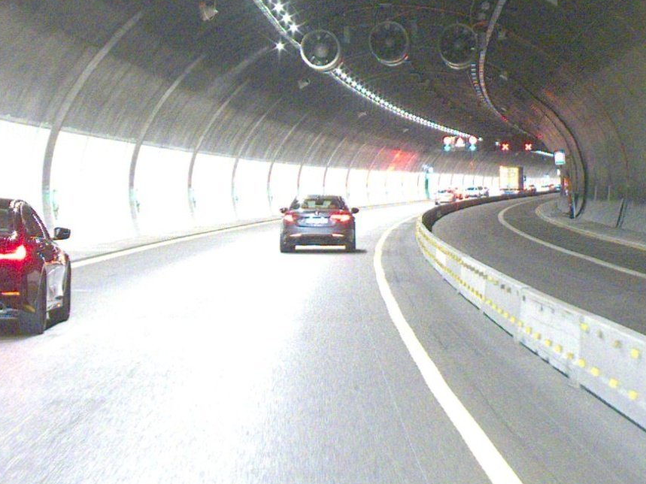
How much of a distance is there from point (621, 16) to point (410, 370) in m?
51.1

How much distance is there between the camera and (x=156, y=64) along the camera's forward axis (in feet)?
231

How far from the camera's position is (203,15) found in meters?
70.5

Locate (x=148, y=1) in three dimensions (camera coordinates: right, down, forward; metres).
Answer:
(-4.07, -5.59, 59.99)

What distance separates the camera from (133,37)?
63076 millimetres

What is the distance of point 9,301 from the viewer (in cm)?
2522

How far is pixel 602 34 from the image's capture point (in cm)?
8000

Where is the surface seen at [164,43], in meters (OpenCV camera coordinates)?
(-4.25, -5.30, 69.11)

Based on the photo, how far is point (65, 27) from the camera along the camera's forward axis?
52723mm

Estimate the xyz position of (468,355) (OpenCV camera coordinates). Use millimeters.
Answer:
(1362, 1056, 24103)

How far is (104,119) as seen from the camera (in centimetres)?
6802

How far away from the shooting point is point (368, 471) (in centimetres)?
1407

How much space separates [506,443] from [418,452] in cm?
81

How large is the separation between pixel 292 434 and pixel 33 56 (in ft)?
119

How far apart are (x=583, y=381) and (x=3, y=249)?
7340 mm

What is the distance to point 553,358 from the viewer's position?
23540mm
